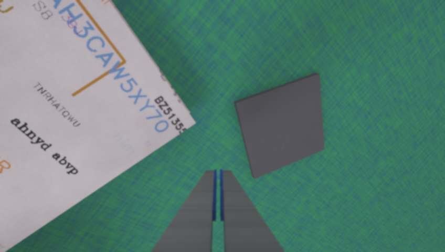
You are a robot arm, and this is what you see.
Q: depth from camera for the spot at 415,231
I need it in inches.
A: 12.4 inches.
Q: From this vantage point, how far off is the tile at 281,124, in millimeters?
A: 179 millimeters.
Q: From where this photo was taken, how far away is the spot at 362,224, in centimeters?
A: 27.1 centimeters.
